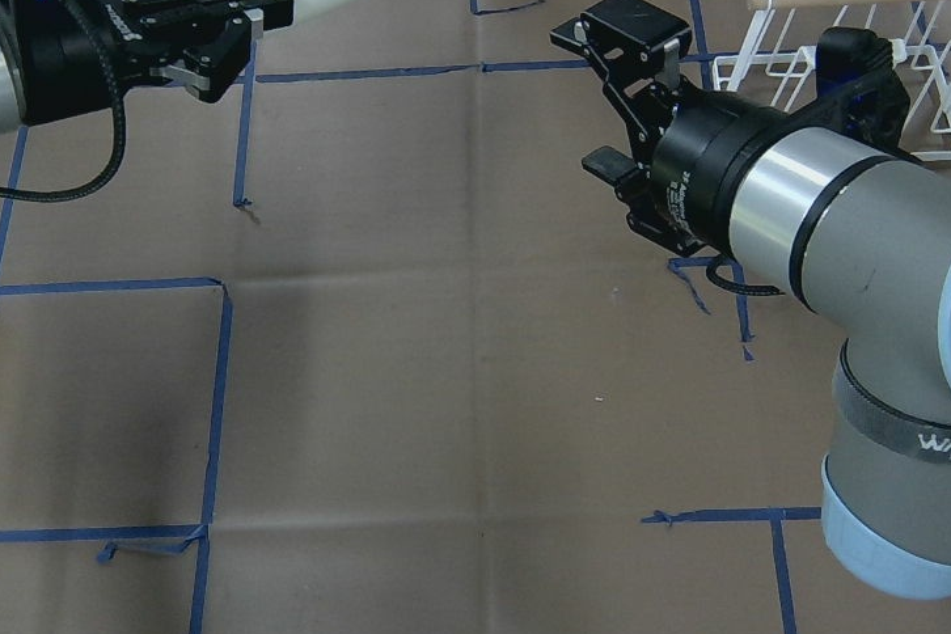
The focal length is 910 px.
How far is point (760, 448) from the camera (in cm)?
79.8
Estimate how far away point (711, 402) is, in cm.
82.2
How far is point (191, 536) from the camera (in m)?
0.80
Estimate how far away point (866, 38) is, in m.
0.45
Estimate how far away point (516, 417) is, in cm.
82.4
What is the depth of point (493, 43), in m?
0.99
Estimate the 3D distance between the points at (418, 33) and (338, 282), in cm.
30.7
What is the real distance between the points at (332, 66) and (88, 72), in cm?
49.9
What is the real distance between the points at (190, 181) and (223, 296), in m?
0.14
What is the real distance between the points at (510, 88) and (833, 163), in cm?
61.2
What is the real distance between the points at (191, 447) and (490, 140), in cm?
42.1
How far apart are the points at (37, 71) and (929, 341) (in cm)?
45.4
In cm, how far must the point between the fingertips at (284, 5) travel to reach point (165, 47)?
10.5
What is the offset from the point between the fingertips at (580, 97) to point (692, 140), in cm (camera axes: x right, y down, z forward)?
3.7, 4.7, -12.8
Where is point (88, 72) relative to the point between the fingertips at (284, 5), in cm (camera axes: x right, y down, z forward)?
-9.1, 6.8, -10.0
